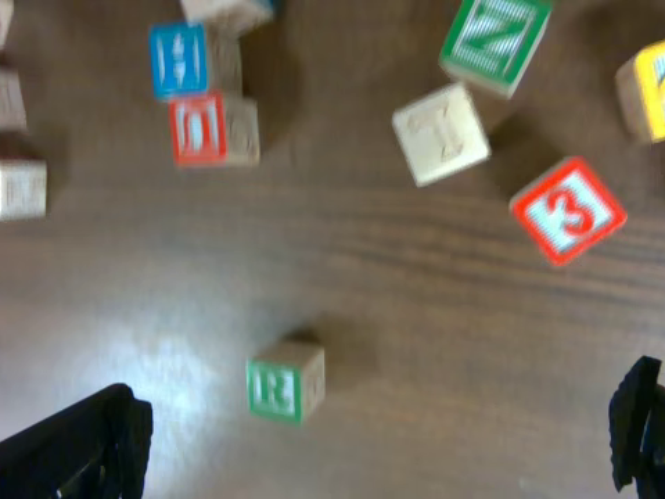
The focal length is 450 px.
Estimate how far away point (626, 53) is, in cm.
17.6
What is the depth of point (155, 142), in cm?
25.3
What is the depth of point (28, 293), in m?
0.309
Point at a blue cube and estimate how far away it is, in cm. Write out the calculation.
Pixel: (197, 56)
Edge pixels: (151, 63), (239, 55)
Apparent size = √((239 − 151)² + (63 − 55)²) = 88 px
True size ≈ 4.1 cm
Distance = focal length × true size / apparent size = 450 × 4.1 / 88 = 21.0 cm
